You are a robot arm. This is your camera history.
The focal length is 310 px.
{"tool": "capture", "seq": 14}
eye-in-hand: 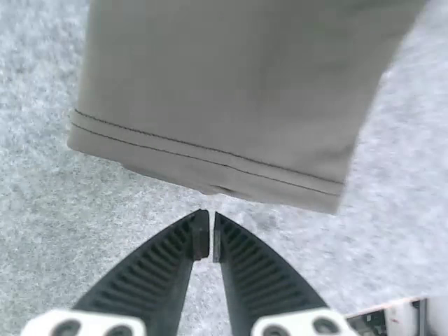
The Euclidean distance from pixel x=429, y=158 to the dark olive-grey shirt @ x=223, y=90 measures 15 centimetres.
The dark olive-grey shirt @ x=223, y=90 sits 16 centimetres from the camera.
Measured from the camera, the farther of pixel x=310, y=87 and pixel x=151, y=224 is pixel x=151, y=224.
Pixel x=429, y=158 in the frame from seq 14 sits 21 centimetres from the camera.
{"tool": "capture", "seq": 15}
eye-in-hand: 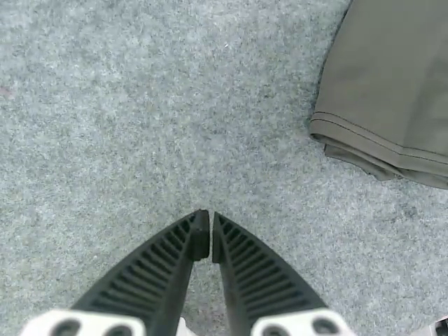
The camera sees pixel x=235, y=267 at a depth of 10 centimetres.
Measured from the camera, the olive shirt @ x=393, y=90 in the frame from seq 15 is 27 centimetres away.
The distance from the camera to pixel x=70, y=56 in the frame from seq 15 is 25 centimetres.
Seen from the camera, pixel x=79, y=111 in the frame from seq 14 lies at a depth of 16 centimetres.
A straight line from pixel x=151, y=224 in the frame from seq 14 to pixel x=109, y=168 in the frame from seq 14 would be 5 centimetres long.
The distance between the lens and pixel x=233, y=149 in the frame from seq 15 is 27 centimetres.
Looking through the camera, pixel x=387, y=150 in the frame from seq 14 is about 21 centimetres away.
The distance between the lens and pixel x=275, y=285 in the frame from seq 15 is 9 centimetres.
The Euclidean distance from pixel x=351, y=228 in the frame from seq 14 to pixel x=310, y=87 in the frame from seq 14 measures 11 centimetres.
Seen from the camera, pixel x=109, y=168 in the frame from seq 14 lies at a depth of 19 centimetres.
